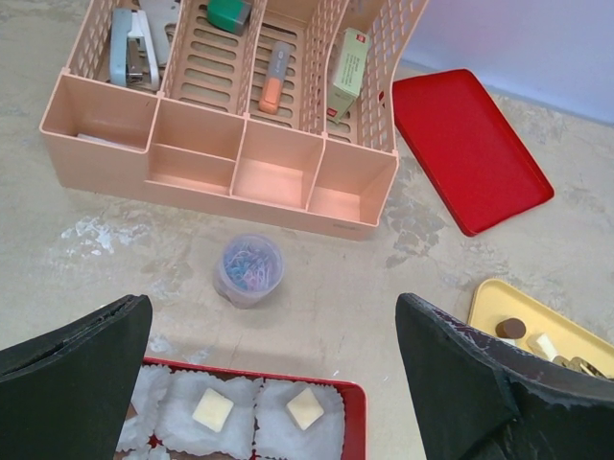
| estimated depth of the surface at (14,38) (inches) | 17 |
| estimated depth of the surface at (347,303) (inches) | 18 |
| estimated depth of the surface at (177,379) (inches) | 13 |
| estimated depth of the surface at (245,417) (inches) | 14 |
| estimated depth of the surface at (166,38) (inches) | 19 |
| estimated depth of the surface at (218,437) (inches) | 13 |
